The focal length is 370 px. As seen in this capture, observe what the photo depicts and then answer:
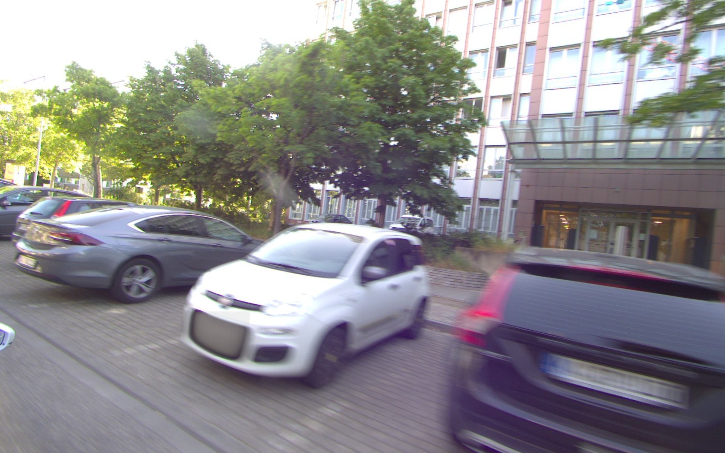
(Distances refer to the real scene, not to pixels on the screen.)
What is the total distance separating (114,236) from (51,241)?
0.72 metres

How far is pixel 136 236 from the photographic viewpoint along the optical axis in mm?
5607

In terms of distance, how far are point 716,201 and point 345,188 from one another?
15.2m

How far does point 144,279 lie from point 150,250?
428 mm

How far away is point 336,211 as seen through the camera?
31.6 meters

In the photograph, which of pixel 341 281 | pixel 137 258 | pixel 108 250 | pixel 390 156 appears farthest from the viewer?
pixel 390 156

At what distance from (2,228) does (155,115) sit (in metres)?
10.6

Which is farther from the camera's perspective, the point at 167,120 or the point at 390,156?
the point at 167,120

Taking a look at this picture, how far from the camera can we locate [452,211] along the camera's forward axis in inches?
550

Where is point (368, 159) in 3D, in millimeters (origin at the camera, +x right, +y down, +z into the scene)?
(151, -2391, 11963)

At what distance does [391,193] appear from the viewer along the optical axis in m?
15.2

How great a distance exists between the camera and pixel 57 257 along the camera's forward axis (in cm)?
487

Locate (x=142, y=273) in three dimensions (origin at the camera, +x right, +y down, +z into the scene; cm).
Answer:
(-351, 56, 590)

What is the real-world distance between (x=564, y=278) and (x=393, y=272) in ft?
8.46

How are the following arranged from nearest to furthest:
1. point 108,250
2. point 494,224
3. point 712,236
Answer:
1. point 108,250
2. point 712,236
3. point 494,224

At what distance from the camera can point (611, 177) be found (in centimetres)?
1717

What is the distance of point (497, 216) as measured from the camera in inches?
999

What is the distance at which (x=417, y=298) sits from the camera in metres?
5.24

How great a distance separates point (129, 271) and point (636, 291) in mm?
6005

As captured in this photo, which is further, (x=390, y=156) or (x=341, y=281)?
(x=390, y=156)

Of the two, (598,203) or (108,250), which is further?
(598,203)

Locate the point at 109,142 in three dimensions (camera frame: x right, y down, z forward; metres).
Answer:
(-12.07, -4.29, 17.64)

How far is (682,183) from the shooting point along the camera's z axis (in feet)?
52.0
